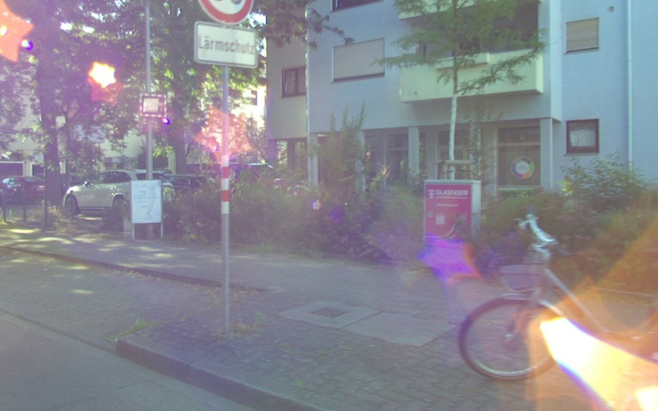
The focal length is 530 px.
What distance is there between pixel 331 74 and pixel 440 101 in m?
4.50

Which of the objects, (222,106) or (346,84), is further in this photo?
(222,106)

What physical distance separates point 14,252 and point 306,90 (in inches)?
541

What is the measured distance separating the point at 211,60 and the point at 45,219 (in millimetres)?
7504

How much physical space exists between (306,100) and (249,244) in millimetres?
13008

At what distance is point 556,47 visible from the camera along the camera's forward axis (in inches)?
700

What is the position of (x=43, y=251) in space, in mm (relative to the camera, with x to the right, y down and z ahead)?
(-5440, 862, 9643)

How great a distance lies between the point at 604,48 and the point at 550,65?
2.47 m

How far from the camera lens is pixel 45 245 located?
1001 cm

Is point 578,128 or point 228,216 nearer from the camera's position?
point 228,216

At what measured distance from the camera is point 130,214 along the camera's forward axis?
36.5 feet

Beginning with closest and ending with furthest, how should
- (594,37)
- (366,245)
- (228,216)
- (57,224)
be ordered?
(366,245)
(228,216)
(57,224)
(594,37)

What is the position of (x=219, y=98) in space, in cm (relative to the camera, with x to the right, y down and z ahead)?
(-484, -459, 2288)

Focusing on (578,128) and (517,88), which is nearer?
(517,88)

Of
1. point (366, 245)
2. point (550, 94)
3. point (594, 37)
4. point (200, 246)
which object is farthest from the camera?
point (594, 37)

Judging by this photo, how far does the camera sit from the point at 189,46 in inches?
154

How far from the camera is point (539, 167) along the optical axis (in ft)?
63.4

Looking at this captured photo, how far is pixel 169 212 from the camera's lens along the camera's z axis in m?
11.1

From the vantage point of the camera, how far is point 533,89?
56.5ft

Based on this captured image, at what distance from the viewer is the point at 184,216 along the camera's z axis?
35.9ft

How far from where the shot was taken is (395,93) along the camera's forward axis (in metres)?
19.5

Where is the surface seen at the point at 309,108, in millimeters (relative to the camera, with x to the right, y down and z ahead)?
(-831, -3813, 21326)

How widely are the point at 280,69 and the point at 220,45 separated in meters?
20.9
